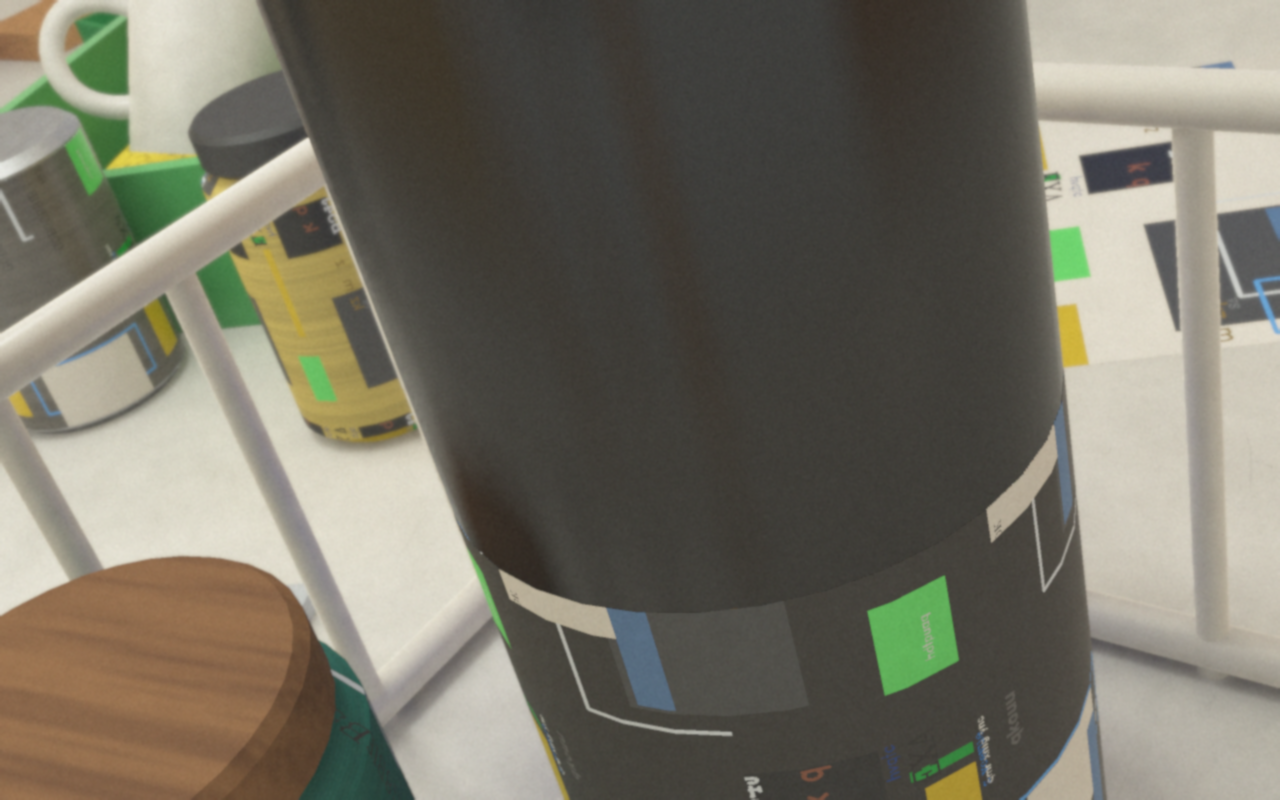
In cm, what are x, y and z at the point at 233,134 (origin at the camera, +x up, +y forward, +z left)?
(8.3, 46.7, 12.7)

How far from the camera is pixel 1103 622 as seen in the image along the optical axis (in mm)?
360

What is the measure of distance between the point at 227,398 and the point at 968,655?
0.687 feet

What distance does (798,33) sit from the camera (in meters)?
0.142

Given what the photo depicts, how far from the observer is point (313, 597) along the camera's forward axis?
0.378 metres

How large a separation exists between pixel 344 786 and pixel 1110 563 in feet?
0.785

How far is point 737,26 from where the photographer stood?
5.49 inches

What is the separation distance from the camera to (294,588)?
45.6 centimetres

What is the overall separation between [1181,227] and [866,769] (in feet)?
0.481

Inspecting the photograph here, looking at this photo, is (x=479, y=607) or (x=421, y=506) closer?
(x=479, y=607)

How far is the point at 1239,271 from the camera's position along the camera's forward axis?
0.489m

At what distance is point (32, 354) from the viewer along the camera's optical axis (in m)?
0.301

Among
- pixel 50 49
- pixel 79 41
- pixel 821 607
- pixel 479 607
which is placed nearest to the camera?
pixel 821 607

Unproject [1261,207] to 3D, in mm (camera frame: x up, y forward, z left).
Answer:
(67, 518, -215)

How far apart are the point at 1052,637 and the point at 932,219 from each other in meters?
0.072

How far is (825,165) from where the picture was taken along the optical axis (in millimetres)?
149

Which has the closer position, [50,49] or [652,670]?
[652,670]

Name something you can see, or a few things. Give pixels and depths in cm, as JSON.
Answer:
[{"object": "can", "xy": [57, 253], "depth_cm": 55.2}]
